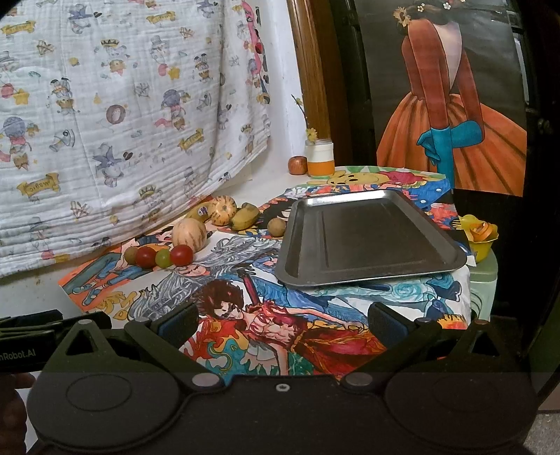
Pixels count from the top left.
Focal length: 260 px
Operator: Checking: how far is the empty steel tray at (367, 238) from my camera right now?
[a] 329 mm [b] 1416 mm [c] 683 mm
Robot: a
Operator: Of point (204, 253) and point (364, 195), which is a longer way from the camera?
[a] point (204, 253) [b] point (364, 195)
Robot: b
Operator: Work out how far the empty steel tray at (367, 238) is from point (287, 218).
[a] 243 mm [b] 158 mm
Robot: b
Operator: Compare the depth of point (445, 300) and point (94, 69); which is closer to the camera?
[a] point (445, 300) [b] point (94, 69)
Robot: a
